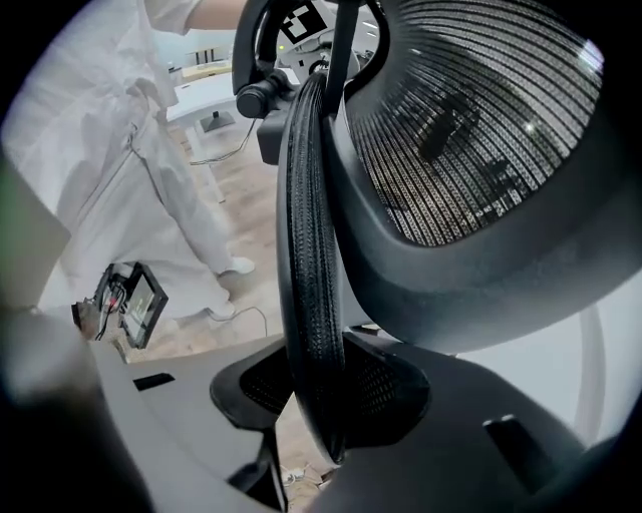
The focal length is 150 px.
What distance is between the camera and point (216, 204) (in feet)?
3.179

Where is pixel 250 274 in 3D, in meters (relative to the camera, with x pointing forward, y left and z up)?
(0.917, 0.464, -0.123)

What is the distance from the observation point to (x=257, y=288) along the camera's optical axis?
90.4 centimetres

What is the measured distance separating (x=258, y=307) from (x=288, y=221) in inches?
37.40

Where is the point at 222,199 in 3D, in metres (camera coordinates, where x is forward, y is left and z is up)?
(0.953, 0.731, 0.404)

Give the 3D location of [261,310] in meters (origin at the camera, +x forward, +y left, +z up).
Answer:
(0.874, 0.379, -0.344)

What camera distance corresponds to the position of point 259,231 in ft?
3.283

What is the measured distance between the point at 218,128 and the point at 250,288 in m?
1.807

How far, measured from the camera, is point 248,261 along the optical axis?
0.909 meters

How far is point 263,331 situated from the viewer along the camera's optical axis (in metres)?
0.838

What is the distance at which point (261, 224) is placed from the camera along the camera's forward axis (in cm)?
101.7

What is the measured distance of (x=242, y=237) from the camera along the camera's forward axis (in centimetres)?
96.2

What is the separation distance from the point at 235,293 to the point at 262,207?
2.063 feet

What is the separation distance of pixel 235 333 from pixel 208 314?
21.0 cm

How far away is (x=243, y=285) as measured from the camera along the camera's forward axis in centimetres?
88.7

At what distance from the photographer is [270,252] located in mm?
982
